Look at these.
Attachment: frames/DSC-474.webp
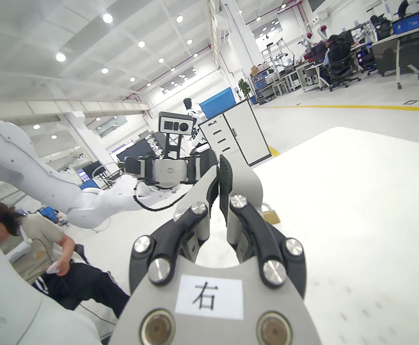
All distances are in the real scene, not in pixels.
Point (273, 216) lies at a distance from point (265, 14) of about 7.167 m.
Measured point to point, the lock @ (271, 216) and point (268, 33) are 6.985 m apart.
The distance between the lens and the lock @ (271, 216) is 0.340 m.
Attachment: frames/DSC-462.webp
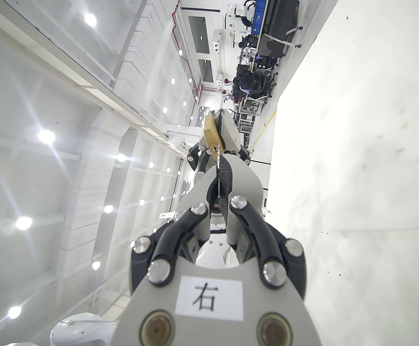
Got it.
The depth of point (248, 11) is 2.597 m.
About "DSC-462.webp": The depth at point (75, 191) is 3.044 m.
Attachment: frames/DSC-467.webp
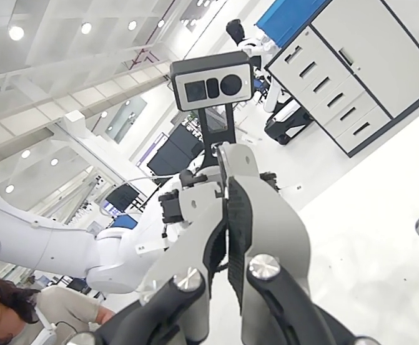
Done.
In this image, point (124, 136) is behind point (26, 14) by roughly 1.691 m.
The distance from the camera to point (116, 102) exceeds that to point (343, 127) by 3.448 m.
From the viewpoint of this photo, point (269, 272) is 0.081 m away.
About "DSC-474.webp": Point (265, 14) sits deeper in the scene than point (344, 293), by 4.774 m.
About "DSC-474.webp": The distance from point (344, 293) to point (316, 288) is 0.034 m.
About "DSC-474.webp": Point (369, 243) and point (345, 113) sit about 2.533 m from each other.
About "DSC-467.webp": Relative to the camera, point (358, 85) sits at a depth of 1.859 m.
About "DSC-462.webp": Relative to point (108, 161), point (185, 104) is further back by 2.691 m.
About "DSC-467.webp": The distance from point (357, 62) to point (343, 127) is 0.406 m.
